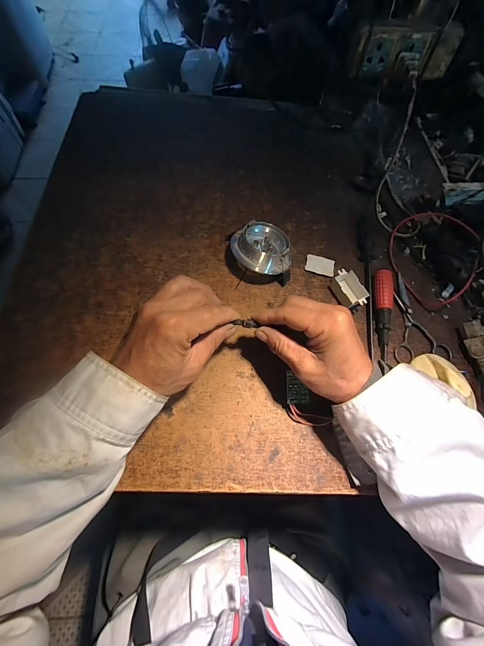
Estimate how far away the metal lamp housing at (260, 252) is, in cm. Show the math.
Edge pixels: (260, 221), (260, 284)
Physical span ≈ 8.2 cm
Span in the image = 284 - 221 = 63 px
Focal length ≈ 270 px
Distance = focal length × physical span / span in the image = 270 × 8.2 / 63 = 35.1 cm
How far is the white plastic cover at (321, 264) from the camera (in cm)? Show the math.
Edge pixels: (305, 262), (334, 269)
Physical span ≈ 4.1 cm
Span in the image = √((334 - 305)² + (269 - 262)²) = 30 px
Distance = focal length × physical span / span in the image = 270 × 4.1 / 30 = 36.9 cm
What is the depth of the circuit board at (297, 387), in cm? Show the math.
Edge pixels: (290, 370), (290, 405)
Physical span ≈ 3.8 cm
Span in the image = 405 - 370 = 35 px
Distance = focal length × physical span / span in the image = 270 × 3.8 / 35 = 29.3 cm
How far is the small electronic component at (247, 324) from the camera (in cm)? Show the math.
Edge pixels: (232, 324), (258, 324)
Physical span ≈ 2.8 cm
Span in the image = 258 - 232 = 26 px
Distance = focal length × physical span / span in the image = 270 × 2.8 / 26 = 29.1 cm
